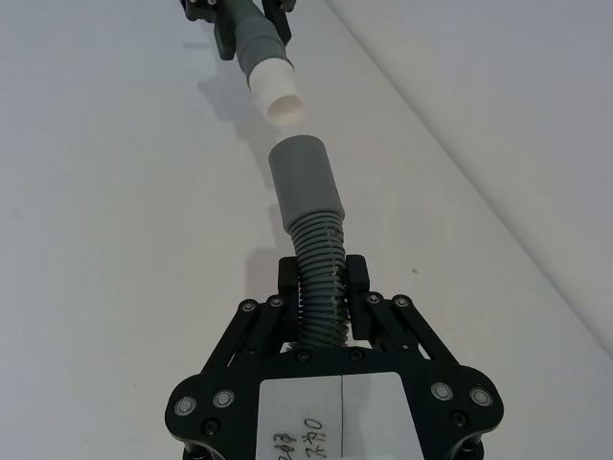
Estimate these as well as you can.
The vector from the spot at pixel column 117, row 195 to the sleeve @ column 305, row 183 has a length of 7.8 in.
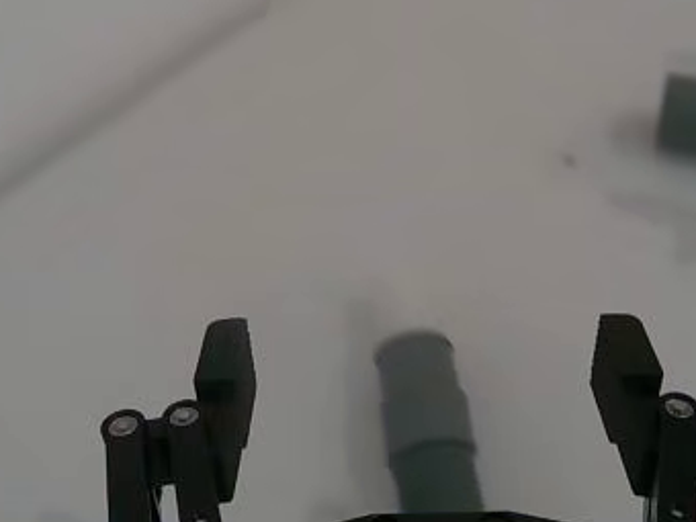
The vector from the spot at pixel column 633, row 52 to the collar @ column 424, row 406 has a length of 7.8 in.
